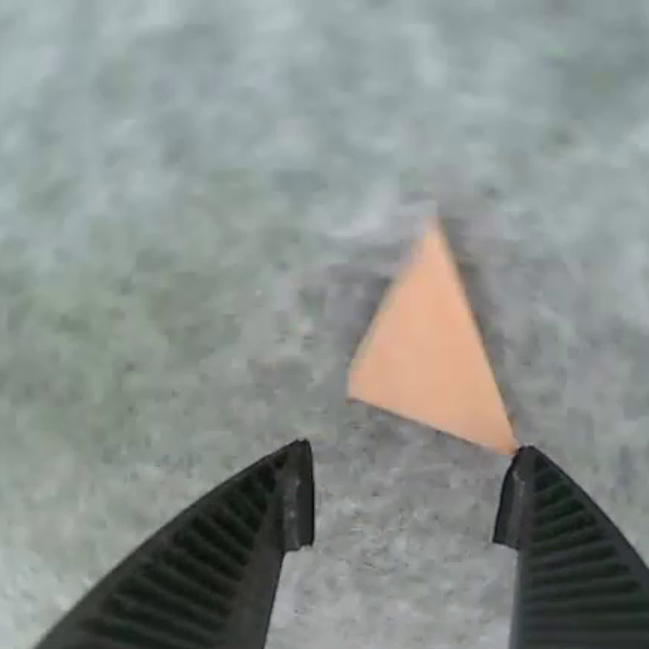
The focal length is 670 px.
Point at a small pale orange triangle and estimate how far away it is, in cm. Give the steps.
Pixel: (429, 352)
Edge pixels: (349, 376), (478, 333)
Size in the image = √((478 - 349)² + (376 - 333)²) = 136 px
True size ≈ 2.6 cm
Depth = focal length · true size / size in the image = 670 · 2.6 / 136 = 12.8 cm
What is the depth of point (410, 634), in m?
0.16
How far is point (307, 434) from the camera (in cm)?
13.7
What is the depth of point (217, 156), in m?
0.12
